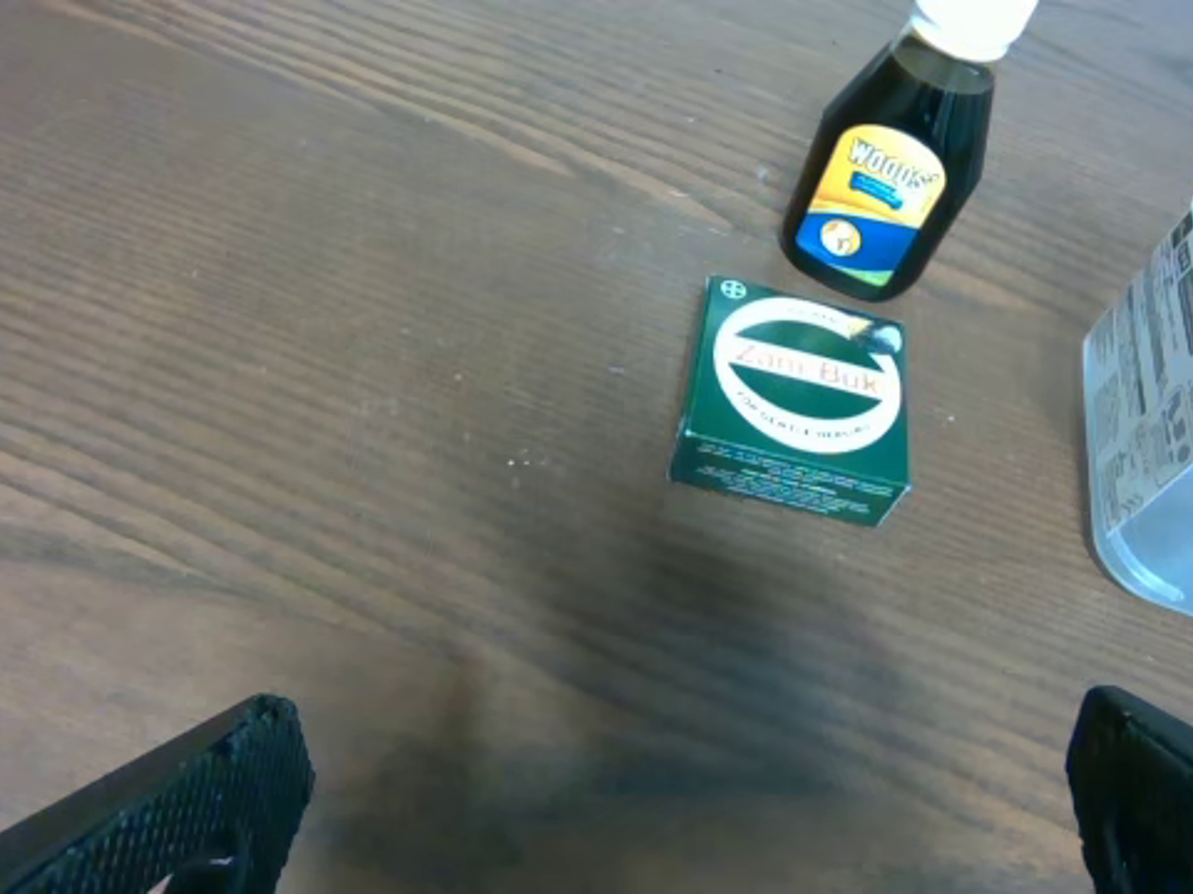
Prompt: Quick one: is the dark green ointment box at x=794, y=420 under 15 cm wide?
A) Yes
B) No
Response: A)

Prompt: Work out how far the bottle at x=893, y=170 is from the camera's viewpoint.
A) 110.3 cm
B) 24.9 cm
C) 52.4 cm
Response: B)

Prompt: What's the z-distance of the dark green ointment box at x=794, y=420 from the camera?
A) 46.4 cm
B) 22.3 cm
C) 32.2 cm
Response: B)

